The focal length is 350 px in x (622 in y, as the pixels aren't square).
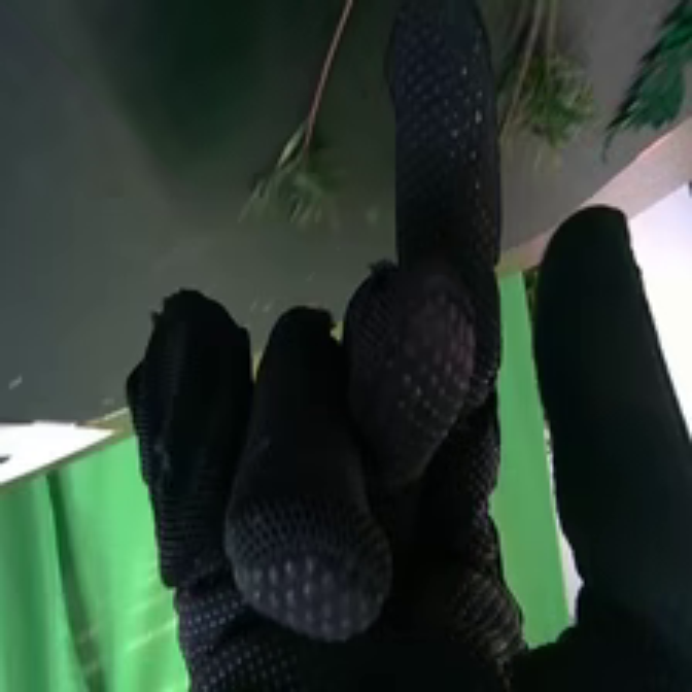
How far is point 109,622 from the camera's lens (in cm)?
109.3

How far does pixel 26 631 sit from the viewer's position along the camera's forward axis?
3.419 ft

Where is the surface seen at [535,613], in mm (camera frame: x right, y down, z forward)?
(680, 553, 1261)

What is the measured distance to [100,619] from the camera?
108.9cm

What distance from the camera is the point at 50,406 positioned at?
0.216 metres

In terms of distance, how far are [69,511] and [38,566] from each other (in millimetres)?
113

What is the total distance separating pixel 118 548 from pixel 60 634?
0.198m

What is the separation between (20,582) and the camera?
1.050m

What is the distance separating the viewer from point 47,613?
106.1 cm

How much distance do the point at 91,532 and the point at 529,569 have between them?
4.951 ft

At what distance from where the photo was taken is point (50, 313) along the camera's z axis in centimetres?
14.7

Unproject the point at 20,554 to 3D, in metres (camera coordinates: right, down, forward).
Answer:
(-1.004, 0.362, 1.057)

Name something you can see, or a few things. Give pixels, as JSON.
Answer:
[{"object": "thin-stemmed sprig", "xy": [295, 177]}]

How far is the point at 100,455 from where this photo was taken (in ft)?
3.746

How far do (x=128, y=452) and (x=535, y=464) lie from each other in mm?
1475
